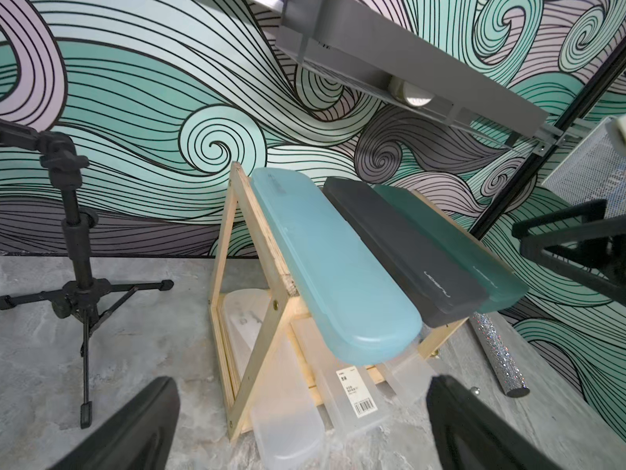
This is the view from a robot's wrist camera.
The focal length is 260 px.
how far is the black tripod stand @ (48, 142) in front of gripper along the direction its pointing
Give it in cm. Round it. 15 cm.
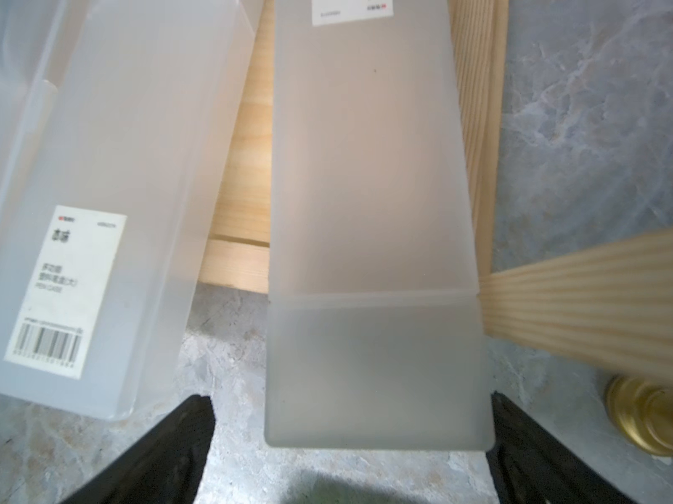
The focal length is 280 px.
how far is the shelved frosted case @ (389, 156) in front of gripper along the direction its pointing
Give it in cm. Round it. 5 cm.
